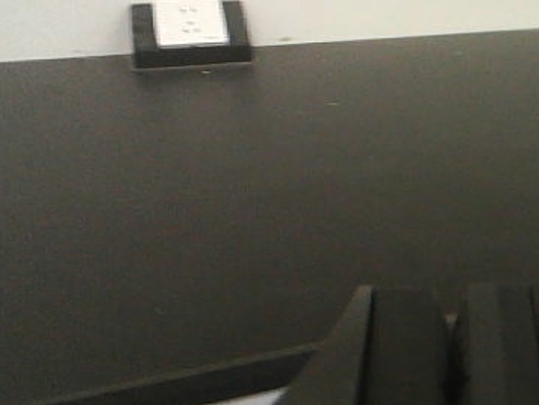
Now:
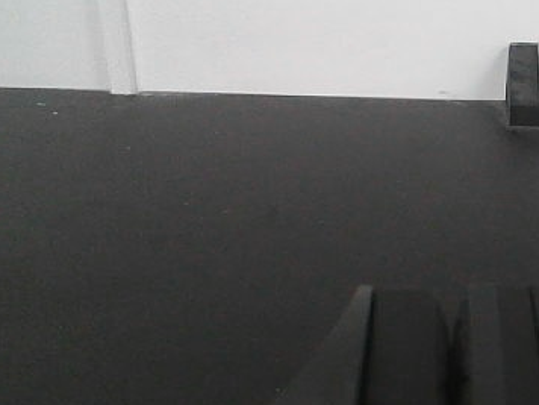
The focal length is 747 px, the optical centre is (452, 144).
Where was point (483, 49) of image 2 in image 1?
[107, 11]
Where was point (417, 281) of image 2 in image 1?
[38, 164]
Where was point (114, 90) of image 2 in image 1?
out of view
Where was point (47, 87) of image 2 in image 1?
out of view
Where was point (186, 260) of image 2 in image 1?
out of view
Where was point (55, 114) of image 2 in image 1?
out of view
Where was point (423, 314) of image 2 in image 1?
on the gripper
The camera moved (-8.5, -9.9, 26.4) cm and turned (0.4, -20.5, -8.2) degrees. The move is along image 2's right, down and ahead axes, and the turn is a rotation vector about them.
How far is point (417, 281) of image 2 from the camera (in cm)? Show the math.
In image 1: (38, 164)
Lens distortion: small
Without the rotation = (38, 164) rotated by (-0.4, 20.5, 8.2) degrees = (340, 132)
Disparity in y = 132 − 281 = -149 px
Pixels from centre = 132 − 144 = -12 px
Depth = (focal length × move down − pixels from centre × move ahead) ÷ disparity = (747 × (-9.9) − (-12) × 26.4) ÷ (-149) = (-7395.3 − (-316.8)) ÷ (-149) = -7078.5 ÷ (-149) = 47.5 cm
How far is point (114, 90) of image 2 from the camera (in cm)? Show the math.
In image 1: out of view, so can't triangulate
Depth ≈ 81.9 cm
